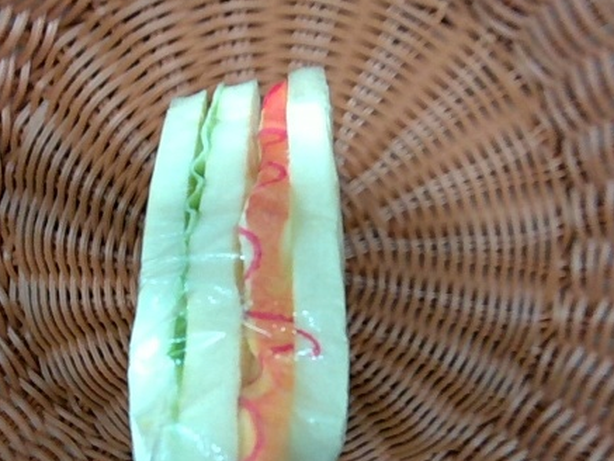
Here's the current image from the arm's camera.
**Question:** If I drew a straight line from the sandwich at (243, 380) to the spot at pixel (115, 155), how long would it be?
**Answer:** 12.3 cm.

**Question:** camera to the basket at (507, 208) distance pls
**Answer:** 20.5 cm.

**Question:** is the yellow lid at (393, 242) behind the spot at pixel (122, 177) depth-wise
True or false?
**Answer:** Not in the image.

